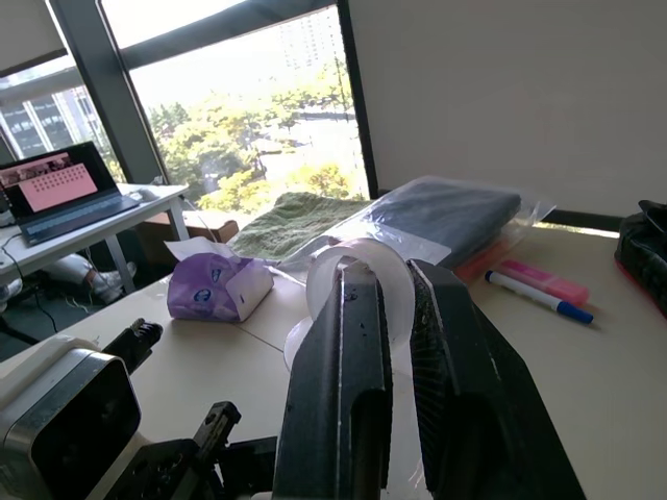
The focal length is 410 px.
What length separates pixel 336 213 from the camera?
0.82m

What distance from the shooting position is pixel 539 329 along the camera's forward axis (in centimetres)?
41.6

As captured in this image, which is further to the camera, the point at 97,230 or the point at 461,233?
the point at 97,230

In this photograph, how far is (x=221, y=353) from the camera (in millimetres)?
488

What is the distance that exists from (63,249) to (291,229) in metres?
0.83

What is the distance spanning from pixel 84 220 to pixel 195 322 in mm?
1010

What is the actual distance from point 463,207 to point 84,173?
143.1 centimetres

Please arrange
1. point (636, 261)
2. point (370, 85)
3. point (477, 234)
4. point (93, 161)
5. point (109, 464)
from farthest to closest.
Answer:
point (93, 161) > point (370, 85) > point (477, 234) > point (636, 261) > point (109, 464)

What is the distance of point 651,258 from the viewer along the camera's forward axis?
1.295ft

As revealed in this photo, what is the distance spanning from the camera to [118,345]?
0.573ft

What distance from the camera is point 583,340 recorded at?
39.0cm

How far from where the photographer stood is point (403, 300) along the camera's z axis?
0.10 metres

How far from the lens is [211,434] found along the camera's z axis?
0.579 ft

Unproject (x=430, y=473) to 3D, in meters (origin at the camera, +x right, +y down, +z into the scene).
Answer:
(0.017, 0.038, 0.070)

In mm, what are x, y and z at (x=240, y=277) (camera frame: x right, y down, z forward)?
(-114, 36, 534)

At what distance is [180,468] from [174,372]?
0.34 metres

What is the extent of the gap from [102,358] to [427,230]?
17.10 inches

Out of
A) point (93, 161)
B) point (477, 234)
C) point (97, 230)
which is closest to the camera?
point (477, 234)

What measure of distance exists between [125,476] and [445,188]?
0.56 metres

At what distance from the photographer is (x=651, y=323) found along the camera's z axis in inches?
15.36

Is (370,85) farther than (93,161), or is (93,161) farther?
(93,161)

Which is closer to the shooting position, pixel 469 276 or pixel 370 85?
pixel 469 276

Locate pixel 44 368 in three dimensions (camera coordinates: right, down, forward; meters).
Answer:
(-0.096, 0.040, 0.137)
